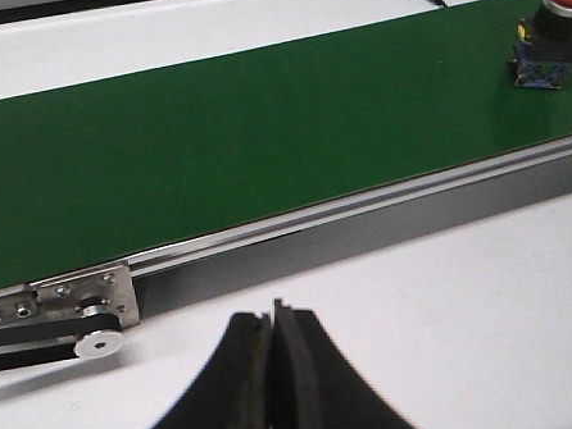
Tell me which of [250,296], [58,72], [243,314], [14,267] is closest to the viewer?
[243,314]

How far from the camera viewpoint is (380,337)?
39.8 cm

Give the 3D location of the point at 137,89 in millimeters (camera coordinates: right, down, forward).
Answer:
(-101, -86, 427)

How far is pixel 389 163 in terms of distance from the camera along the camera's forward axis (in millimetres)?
394

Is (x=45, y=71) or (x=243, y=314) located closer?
(x=243, y=314)

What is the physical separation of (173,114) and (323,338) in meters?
0.33

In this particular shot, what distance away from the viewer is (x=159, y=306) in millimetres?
405

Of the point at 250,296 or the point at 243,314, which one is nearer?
the point at 243,314

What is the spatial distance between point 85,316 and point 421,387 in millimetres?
199

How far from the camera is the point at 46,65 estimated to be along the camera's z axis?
0.54 m

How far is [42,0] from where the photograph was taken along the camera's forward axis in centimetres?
57.6

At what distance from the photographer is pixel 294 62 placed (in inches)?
17.72

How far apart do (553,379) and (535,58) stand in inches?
8.09

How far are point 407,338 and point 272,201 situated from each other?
0.401 ft

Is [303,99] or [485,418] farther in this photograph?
[303,99]

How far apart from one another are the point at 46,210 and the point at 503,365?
288mm

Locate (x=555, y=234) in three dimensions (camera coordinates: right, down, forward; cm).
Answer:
(18.9, 1.4, 45.0)

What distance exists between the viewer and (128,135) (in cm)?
40.1

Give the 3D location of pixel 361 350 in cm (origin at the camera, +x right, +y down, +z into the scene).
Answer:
(4.6, 8.4, 39.2)

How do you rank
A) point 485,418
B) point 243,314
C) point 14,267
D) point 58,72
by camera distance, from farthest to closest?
point 58,72, point 485,418, point 14,267, point 243,314

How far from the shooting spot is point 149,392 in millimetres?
370

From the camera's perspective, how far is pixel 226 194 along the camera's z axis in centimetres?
37.4

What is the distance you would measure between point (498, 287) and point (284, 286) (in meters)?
0.14
